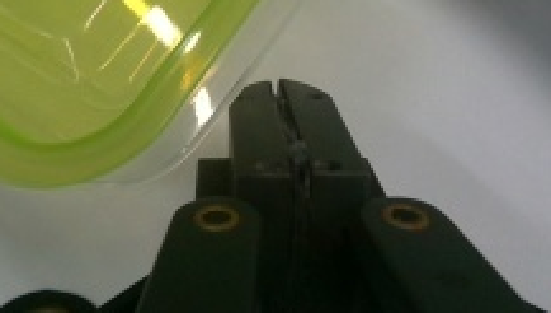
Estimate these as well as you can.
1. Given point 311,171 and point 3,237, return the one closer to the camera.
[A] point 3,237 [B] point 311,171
B
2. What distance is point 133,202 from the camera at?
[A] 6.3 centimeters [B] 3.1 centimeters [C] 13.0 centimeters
C
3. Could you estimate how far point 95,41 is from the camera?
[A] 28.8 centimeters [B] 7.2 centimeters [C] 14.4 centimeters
C
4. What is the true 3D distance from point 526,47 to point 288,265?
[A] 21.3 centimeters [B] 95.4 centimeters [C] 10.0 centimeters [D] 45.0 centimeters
C
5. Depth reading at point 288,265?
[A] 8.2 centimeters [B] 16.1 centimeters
A
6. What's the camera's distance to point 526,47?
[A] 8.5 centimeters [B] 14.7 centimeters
B
